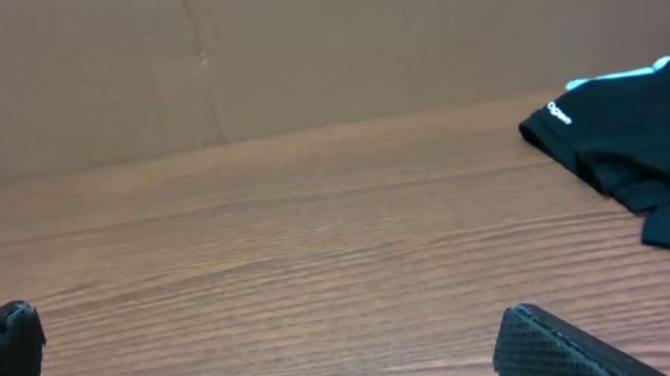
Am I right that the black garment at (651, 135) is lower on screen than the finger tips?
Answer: No
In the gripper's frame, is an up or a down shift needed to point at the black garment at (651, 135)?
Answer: Down
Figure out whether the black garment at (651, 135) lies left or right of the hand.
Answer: Right
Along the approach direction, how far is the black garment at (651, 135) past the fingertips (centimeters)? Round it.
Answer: About 29 centimeters
